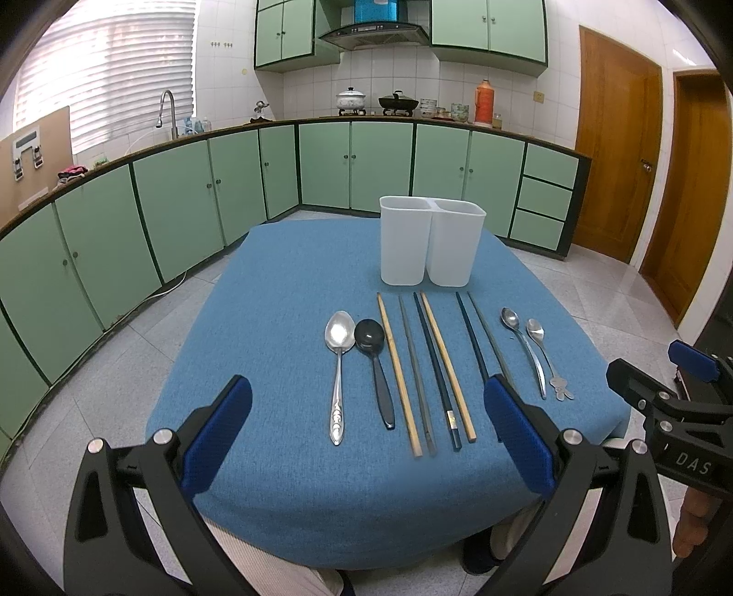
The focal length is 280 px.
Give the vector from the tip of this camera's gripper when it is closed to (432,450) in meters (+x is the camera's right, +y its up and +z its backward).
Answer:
(0.056, -0.096, -0.089)

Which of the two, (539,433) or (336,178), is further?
(336,178)

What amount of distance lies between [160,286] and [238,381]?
154.3 centimetres

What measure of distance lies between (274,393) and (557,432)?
25.8 centimetres

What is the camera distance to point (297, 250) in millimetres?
519

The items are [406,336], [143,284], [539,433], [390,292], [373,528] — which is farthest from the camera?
[143,284]

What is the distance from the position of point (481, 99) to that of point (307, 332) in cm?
185.0

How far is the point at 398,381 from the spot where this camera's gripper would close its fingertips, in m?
0.160

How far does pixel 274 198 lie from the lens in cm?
192.5

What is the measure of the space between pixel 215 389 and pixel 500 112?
245.9cm

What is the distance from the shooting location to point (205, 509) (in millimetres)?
160

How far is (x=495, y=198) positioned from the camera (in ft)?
5.397

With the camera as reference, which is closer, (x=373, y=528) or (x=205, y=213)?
(x=373, y=528)

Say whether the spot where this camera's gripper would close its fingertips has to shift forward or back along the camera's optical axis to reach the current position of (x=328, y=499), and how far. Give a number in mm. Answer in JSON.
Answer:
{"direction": "forward", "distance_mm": 52}

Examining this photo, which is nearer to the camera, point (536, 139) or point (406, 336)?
point (406, 336)

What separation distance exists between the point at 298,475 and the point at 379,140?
1.978 m

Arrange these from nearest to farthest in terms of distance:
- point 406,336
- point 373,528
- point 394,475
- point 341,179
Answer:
1. point 373,528
2. point 394,475
3. point 406,336
4. point 341,179

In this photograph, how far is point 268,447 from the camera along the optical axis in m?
0.217

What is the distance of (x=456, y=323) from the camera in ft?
1.176

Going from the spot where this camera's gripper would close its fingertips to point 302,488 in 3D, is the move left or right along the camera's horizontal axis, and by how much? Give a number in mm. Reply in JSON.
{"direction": "left", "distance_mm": 54}

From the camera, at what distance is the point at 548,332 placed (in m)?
0.343

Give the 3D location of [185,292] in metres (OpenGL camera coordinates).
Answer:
(-0.980, 0.047, -1.288)

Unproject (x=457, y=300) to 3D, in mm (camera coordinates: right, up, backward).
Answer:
(130, 1, -397)

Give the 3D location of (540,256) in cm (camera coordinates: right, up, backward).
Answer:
(121.9, 31.5, -171.2)

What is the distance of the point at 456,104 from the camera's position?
146.4 centimetres

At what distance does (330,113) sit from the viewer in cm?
221.7

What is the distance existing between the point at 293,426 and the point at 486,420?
18.5 cm
